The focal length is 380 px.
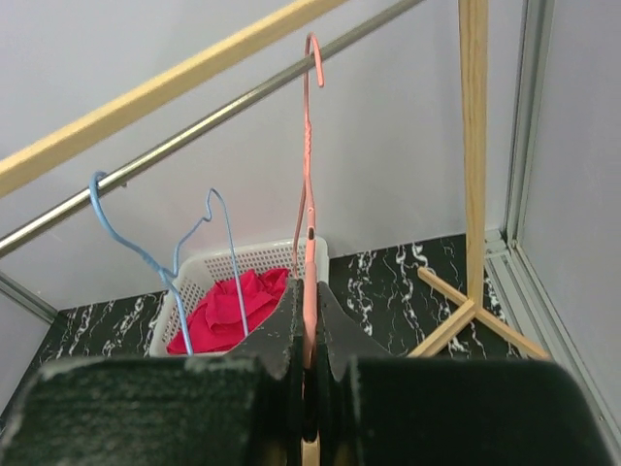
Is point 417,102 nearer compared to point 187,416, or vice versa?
point 187,416

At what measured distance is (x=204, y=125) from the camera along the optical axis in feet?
0.828

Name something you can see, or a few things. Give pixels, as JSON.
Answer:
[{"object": "bare pink hanger", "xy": [306, 165]}]

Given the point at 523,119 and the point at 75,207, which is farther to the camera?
the point at 523,119

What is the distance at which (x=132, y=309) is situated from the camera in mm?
974

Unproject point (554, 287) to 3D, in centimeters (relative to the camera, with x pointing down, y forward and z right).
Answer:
(9.3, 69.1, 44.1)

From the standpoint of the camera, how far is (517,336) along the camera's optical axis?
0.626m

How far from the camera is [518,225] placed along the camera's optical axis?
794 millimetres

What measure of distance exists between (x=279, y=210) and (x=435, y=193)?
318 mm

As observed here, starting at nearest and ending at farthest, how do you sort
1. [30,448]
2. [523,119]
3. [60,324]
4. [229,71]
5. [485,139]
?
[30,448], [485,139], [229,71], [523,119], [60,324]

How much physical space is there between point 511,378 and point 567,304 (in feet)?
2.465

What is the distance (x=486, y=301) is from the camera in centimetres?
71.3

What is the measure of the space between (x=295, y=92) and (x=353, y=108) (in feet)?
0.329

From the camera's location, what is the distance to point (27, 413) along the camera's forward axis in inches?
1.23

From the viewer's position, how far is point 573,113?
1.663 feet

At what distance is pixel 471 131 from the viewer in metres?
0.431

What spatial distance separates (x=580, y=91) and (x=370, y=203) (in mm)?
395

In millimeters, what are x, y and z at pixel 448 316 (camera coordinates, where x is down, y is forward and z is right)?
(148, 714, 253)
